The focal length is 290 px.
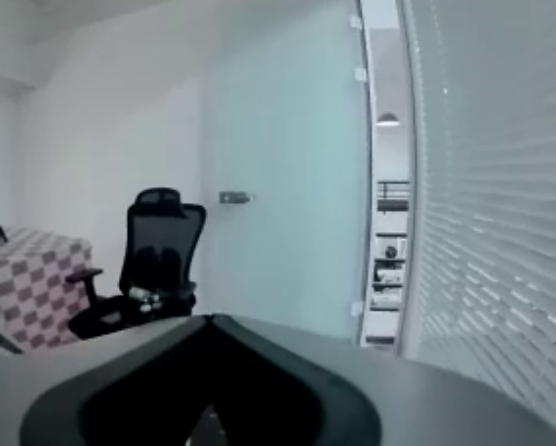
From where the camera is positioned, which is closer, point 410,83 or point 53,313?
point 410,83

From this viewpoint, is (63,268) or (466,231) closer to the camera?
(466,231)

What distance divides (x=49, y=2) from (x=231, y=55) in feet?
7.375

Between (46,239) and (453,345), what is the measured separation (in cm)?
190.5

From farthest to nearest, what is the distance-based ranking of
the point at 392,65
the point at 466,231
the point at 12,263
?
1. the point at 392,65
2. the point at 12,263
3. the point at 466,231

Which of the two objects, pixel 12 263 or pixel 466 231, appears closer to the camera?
pixel 466 231

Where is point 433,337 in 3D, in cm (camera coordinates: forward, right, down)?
(68.3, 37.1, 27.5)

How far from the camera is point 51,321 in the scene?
4.129 ft

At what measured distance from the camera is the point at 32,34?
76.39 inches

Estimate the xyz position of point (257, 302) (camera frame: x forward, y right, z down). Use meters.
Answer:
(1.964, -0.126, 0.525)

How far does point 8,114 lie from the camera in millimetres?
1989

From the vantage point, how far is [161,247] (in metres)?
1.651

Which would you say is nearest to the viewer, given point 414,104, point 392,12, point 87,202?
point 414,104

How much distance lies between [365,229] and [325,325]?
663mm

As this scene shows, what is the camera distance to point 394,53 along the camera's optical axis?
86.19 inches

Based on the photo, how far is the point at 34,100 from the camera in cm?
204.0

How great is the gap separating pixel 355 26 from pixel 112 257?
2398 millimetres

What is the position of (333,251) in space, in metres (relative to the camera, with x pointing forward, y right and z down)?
(1.868, 0.344, 0.177)

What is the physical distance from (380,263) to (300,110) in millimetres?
1201

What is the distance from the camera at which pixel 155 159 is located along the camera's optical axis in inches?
76.24

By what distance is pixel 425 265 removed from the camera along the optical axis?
2.554ft

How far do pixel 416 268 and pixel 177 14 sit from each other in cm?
221.0

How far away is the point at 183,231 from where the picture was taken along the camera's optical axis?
5.405ft
